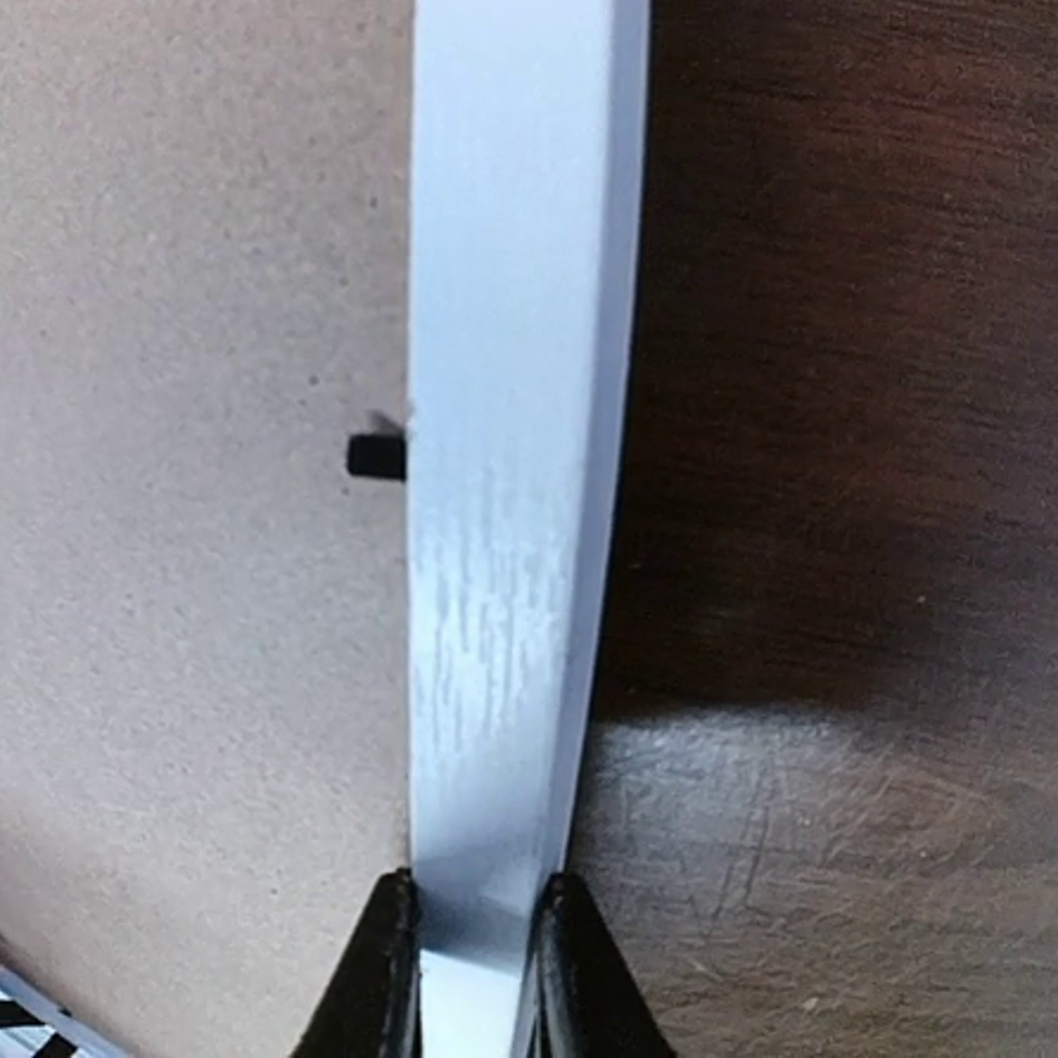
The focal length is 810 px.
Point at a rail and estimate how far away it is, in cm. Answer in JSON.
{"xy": [513, 394], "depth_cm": 6.8}
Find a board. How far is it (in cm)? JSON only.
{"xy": [48, 394], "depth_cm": 12.6}
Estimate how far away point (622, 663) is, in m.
0.106
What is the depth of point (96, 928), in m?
0.202
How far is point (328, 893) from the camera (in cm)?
14.9
